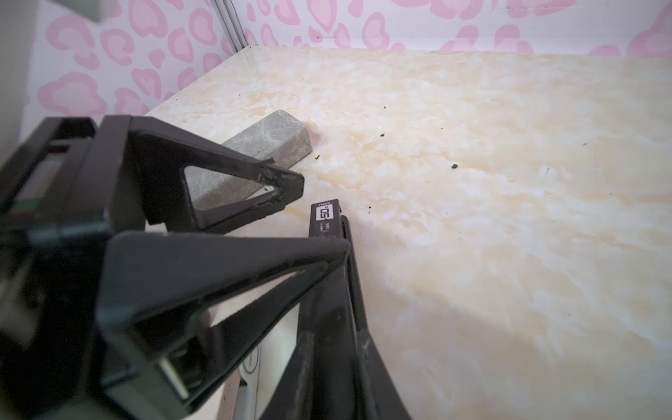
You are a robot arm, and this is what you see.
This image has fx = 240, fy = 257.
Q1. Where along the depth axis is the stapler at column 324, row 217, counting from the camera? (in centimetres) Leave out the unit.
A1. 17.0

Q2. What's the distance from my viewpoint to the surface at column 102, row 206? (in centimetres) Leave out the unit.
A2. 6.0

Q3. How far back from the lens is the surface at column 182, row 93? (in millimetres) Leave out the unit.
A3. 502

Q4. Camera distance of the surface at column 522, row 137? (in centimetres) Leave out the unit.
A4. 23.7

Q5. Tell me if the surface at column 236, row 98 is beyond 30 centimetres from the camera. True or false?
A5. true

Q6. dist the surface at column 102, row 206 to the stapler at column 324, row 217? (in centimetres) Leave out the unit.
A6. 12.2

